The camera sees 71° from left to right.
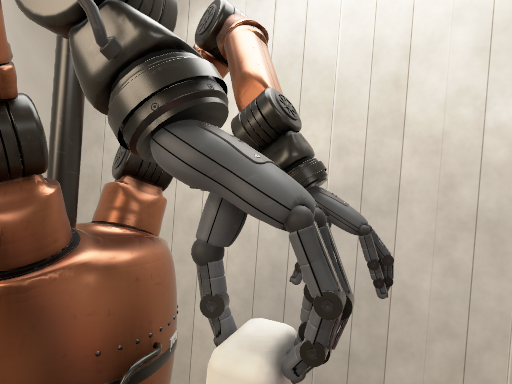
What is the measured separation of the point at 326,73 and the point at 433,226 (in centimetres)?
75.0

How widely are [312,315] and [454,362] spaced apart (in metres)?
1.521

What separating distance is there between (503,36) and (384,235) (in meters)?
0.855

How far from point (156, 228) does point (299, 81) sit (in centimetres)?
104.7

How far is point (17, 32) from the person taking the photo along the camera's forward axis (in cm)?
151.8

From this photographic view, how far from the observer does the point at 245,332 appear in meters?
0.187

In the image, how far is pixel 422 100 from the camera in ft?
4.589

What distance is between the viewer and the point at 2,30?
0.395m

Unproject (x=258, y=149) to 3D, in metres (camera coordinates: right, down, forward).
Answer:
(0.003, -0.053, 0.450)

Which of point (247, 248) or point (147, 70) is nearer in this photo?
point (147, 70)

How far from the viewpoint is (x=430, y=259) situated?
4.541ft

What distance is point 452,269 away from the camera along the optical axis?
1.363m

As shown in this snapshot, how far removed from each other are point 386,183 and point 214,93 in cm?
136.3

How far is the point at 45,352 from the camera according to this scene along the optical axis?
1.505 feet

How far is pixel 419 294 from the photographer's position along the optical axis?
1394 mm

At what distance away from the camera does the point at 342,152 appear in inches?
58.31

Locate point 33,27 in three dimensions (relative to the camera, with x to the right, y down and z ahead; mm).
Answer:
(-985, -728, 1588)

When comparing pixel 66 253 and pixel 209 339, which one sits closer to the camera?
pixel 66 253

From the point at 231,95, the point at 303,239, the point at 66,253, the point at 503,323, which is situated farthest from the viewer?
the point at 231,95

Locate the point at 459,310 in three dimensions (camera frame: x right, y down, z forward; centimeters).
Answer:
(76.8, 44.7, 135.4)

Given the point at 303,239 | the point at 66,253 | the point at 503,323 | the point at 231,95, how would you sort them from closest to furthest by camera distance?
the point at 303,239 < the point at 66,253 < the point at 503,323 < the point at 231,95

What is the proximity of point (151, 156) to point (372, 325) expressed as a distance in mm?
1460

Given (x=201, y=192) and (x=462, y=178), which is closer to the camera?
(x=462, y=178)
